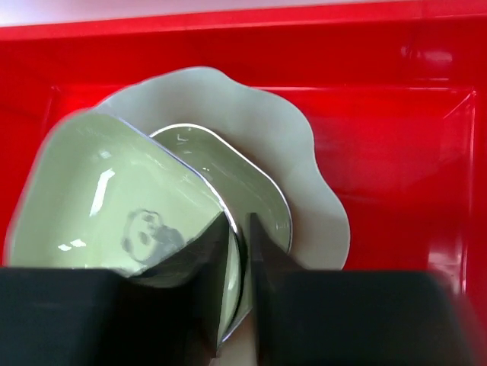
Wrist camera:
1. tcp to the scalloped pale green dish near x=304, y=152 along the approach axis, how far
0.044 metres or so.
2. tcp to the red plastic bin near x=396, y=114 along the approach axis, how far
0.102 metres or so.
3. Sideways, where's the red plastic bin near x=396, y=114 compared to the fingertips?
Approximately 0.115 metres right.
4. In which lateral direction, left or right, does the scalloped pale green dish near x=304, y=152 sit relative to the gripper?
My answer: right.
